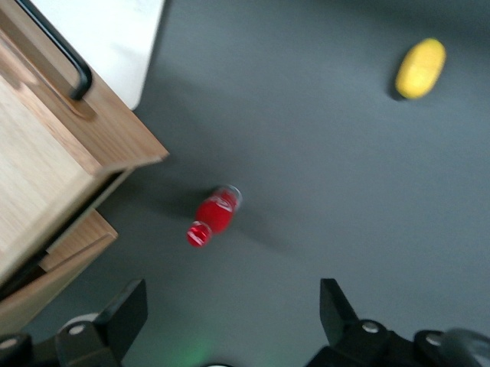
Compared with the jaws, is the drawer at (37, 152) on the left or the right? The drawer at (37, 152)? left.
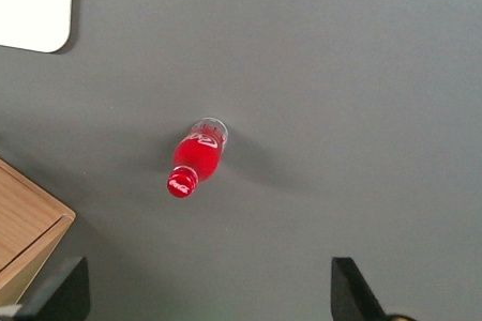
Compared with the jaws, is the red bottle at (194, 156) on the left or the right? The red bottle at (194, 156)? left.
